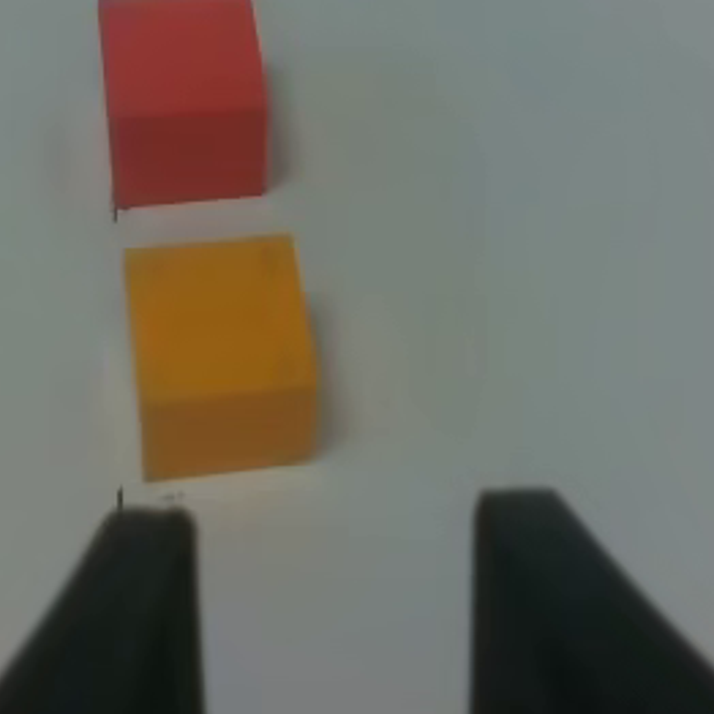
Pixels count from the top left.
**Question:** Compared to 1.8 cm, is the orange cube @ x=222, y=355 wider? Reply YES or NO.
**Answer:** YES.

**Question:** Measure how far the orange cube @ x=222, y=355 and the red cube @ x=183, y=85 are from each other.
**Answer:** 7.6 cm.

